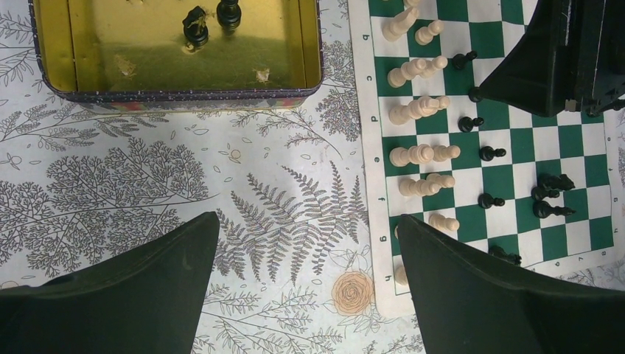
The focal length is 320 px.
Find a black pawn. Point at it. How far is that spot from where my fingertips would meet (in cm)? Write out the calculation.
Where the fingertips would meet: at (309, 220), depth ≈ 14.9 cm
Black pawn: at (467, 123), depth ≈ 30.9 cm
Ahead = object depth − fingertip depth = 30.9 − 14.9 = 16.0 cm
Right of the fingertips ≈ 15.2 cm
Down from the fingertips ≈ -7.5 cm
Total distance = √(ahead² + right² + down²) = √(16.0² + 15.2² + (-7.5)²) = 23.3 cm
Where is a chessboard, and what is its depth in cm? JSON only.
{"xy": [563, 144], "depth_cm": 35.3}
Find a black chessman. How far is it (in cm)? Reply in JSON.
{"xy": [489, 153], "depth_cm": 31.5}
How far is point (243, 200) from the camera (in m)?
0.258
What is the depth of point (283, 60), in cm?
26.5
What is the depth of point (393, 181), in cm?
29.4
